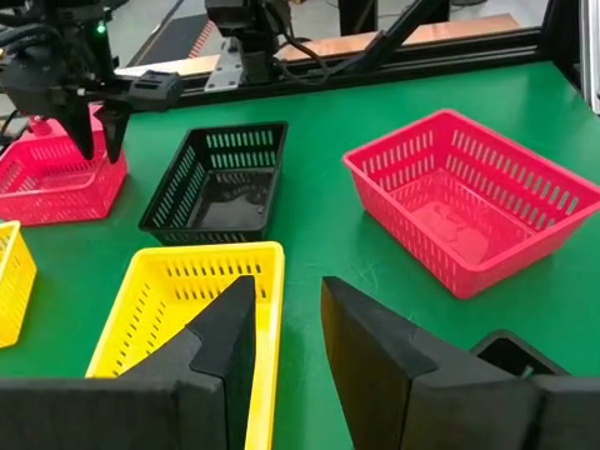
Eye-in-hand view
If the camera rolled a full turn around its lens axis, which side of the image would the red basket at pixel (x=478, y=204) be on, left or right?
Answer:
Right
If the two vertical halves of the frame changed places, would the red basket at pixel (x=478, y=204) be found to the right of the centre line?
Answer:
No
